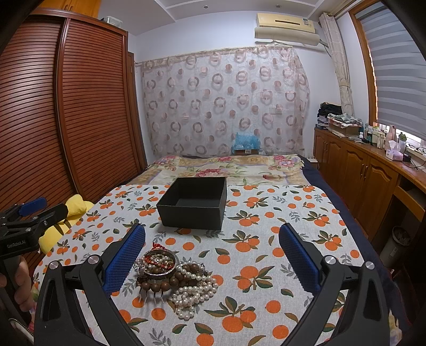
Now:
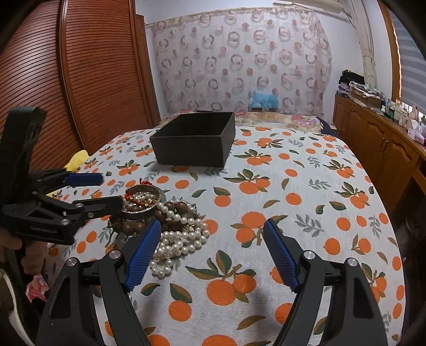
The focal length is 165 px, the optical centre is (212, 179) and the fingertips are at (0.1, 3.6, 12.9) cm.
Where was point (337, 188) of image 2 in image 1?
[314, 237]
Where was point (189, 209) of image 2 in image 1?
[200, 269]
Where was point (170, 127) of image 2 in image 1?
[170, 192]
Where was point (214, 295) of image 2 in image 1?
[228, 326]
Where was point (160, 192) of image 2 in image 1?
[174, 255]
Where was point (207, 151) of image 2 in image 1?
[207, 218]
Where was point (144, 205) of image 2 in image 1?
[164, 267]
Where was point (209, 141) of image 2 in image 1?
[208, 211]
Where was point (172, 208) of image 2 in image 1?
[189, 270]
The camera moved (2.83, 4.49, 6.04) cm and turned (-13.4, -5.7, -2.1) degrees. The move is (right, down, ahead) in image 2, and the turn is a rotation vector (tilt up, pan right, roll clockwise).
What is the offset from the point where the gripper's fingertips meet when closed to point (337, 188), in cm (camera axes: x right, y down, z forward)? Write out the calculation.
Match in image 1: (314, 237)
Lens distortion: too large to triangulate
Depth by eye ≈ 19.4 cm
Right of the camera ≈ 18.9 cm
Down from the camera ≈ 1.4 cm
From the fingertips = (right, down, depth) − fingertips = (18.9, 1.4, 19.4) − (0.1, 3.6, 12.9) = (18.8, -2.2, 6.5) cm
Would the fingertips close on that exact spot? no
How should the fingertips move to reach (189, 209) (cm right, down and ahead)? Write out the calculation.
Match in image 1: (200, 269)
Lens distortion: too large to triangulate
Depth by eye ≈ 19.0 cm
Right of the camera = (x − centre x) × depth / focal length = (189 − 212) × 19.0 / 165 = -2.6 cm
Down from the camera = (y − centre y) × depth / focal length = (209 − 179) × 19.0 / 165 = 3.5 cm
From the fingertips = (right, down, depth) − fingertips = (-2.6, 3.5, 19.0) − (0.1, 3.6, 12.9) = (-2.7, -0.1, 6.1) cm
Would the fingertips close on that exact spot? no
